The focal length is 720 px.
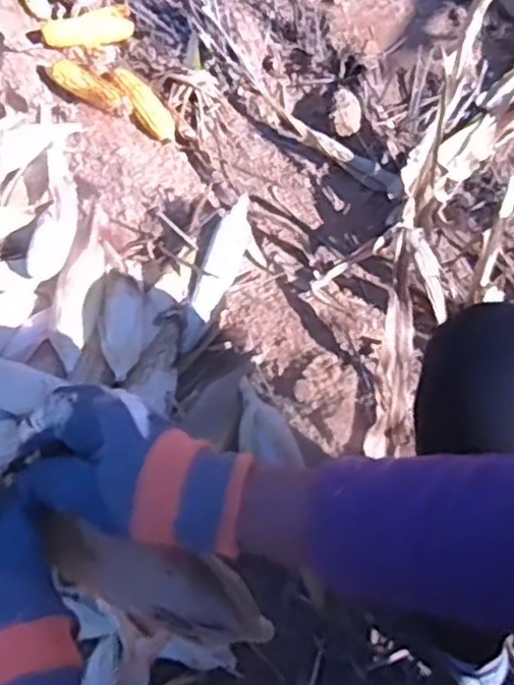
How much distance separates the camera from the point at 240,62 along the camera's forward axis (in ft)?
3.764

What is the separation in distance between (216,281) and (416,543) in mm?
656

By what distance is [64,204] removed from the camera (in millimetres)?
1024

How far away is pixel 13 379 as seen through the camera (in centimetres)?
91.1

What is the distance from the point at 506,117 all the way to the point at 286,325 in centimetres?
46.6

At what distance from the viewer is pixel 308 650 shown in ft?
2.803

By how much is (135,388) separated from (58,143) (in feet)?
1.481

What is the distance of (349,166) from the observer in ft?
3.588

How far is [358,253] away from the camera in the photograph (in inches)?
40.30

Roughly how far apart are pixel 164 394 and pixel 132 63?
2.028ft

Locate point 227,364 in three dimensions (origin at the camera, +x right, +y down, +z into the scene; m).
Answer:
(-0.038, 0.026, 0.977)

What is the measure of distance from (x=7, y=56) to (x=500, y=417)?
1.069 meters

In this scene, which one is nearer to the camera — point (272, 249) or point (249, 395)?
point (249, 395)

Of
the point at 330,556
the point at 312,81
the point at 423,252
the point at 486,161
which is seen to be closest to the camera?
the point at 330,556

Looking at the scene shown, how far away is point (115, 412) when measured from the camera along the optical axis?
409 mm

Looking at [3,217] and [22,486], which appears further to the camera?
[3,217]

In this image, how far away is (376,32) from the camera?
1173 millimetres

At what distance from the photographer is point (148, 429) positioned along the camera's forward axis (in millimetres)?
408

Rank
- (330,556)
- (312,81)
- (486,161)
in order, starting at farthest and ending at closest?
(312,81) → (486,161) → (330,556)

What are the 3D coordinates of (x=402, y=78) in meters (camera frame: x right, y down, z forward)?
(0.244, -0.442, 1.146)

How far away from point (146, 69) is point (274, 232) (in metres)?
0.396

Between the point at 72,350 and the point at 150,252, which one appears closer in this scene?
the point at 72,350

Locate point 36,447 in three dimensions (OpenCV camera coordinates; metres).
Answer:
(-0.124, 0.056, 0.435)
